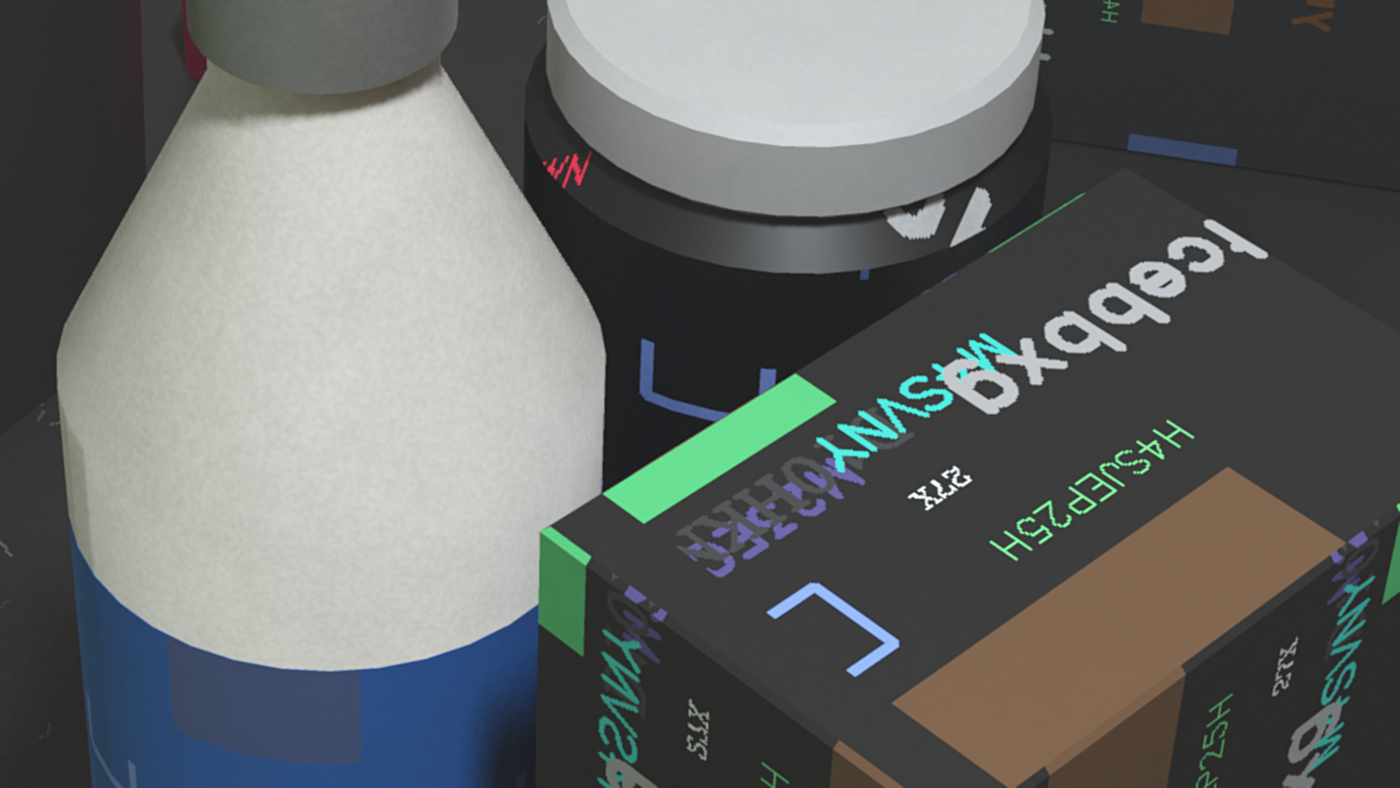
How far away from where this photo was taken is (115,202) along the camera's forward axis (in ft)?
2.223

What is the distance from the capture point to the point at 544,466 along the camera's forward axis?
0.451 metres

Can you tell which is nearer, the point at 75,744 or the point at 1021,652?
the point at 1021,652

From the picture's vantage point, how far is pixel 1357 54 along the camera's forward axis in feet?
2.351

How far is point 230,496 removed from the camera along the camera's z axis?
441 mm

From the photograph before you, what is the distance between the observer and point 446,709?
464 mm

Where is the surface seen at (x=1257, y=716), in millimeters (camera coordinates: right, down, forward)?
(61, 36, 431)

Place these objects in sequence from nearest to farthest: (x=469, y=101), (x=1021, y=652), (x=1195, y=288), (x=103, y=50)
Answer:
(x=1021, y=652)
(x=1195, y=288)
(x=103, y=50)
(x=469, y=101)

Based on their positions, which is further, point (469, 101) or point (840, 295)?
point (469, 101)

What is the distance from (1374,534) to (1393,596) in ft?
0.051

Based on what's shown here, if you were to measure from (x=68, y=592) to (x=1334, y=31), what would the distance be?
0.252 metres

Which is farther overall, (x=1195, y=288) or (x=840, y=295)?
(x=840, y=295)

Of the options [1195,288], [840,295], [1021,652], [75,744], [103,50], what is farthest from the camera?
[103,50]

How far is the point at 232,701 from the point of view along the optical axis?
460 mm

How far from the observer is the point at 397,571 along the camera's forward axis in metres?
0.446

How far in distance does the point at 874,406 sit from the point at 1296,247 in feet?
0.970

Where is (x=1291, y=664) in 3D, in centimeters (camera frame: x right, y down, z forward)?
(6.5, 3.0, 43.1)

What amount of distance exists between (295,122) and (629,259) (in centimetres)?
8.6

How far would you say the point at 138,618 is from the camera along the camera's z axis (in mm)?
460

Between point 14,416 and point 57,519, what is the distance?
1.01 inches

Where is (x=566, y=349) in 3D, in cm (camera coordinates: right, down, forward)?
(-1.6, -0.5, 45.6)

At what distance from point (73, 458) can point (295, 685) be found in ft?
0.122

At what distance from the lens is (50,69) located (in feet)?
2.084
